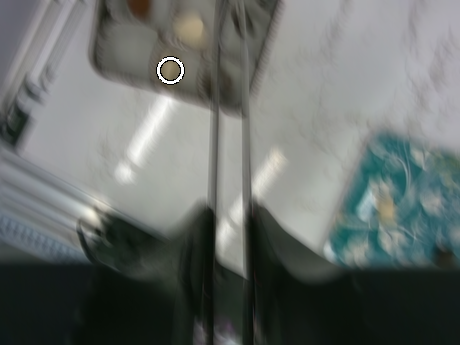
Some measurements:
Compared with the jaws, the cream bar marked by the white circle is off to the left.
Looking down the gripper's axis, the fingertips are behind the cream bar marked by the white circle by 21.7cm.
